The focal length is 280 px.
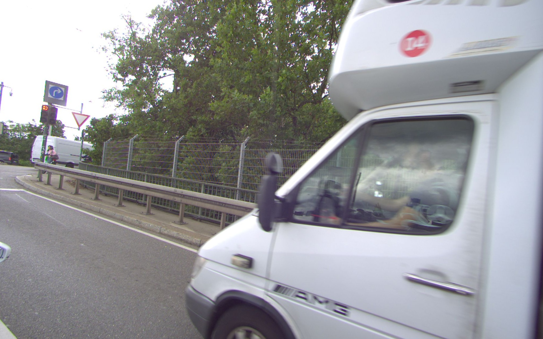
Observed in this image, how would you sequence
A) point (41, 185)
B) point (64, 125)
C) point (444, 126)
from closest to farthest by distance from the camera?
1. point (444, 126)
2. point (41, 185)
3. point (64, 125)

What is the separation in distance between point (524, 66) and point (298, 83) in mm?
877

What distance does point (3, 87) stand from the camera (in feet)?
73.8

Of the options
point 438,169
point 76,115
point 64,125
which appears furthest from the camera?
point 64,125

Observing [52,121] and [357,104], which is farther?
[52,121]

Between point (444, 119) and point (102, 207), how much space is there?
860cm

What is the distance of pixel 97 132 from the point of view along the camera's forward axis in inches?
666

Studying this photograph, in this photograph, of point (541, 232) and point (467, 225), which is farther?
point (467, 225)

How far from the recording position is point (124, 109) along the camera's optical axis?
18.3m

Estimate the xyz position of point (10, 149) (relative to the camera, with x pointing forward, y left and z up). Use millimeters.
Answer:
(39458, 37042, 3749)

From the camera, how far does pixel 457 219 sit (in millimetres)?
1453

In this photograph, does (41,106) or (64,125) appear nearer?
(41,106)

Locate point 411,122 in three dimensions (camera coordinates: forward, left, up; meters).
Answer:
(1.50, -0.74, 0.28)

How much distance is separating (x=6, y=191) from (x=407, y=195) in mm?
12142

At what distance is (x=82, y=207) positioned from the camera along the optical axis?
26.0ft

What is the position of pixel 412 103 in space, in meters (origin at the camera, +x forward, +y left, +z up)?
(1.41, -0.70, 0.36)

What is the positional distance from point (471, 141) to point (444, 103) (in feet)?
0.83

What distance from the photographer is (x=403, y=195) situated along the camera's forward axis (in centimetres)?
156

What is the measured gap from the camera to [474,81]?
3.97ft

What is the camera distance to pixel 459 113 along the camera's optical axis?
1.29 m

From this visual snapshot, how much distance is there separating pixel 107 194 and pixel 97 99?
43.8ft

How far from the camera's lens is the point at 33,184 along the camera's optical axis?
10708mm

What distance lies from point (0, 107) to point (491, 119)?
31.6m
